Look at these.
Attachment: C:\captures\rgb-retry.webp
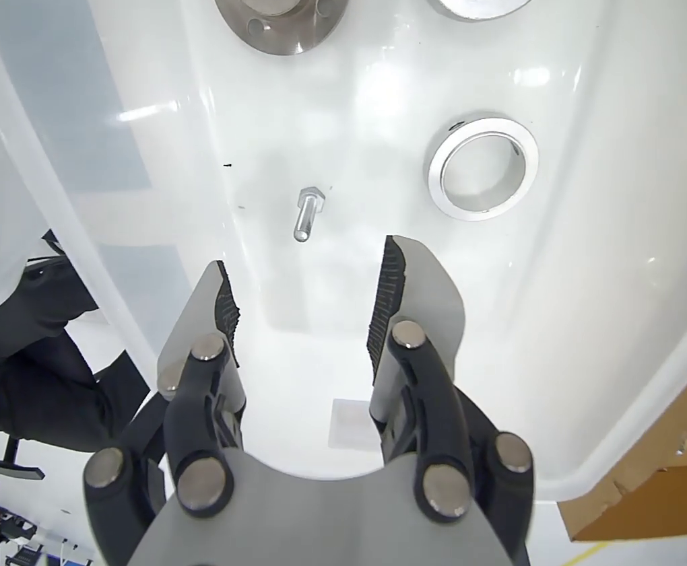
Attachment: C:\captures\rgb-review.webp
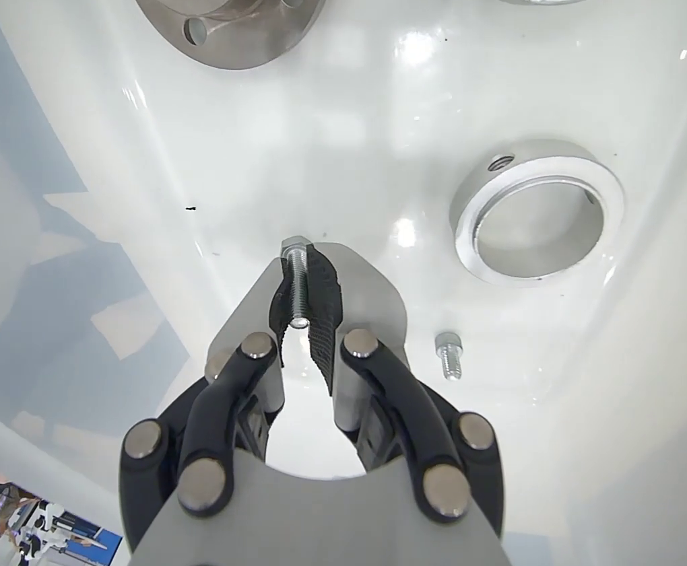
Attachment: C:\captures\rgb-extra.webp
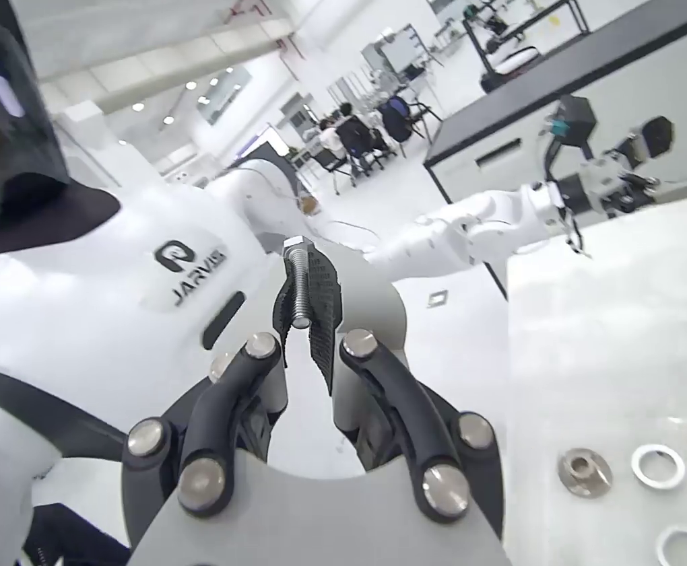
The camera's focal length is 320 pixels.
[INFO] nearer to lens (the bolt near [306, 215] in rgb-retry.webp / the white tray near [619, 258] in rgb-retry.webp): The bolt.
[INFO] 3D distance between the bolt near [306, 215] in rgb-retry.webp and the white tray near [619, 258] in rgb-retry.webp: 18 cm.
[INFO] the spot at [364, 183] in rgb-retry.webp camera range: 17 cm.
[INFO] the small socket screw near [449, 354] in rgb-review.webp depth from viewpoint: 15 cm.
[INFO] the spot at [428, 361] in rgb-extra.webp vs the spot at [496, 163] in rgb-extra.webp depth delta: 67 cm.
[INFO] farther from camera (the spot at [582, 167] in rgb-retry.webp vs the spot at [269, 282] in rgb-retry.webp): The spot at [269, 282] in rgb-retry.webp.
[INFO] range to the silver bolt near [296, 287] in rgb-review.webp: 12 cm.
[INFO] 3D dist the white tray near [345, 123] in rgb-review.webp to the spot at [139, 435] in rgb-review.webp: 10 cm.
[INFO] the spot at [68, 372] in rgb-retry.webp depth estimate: 86 cm.
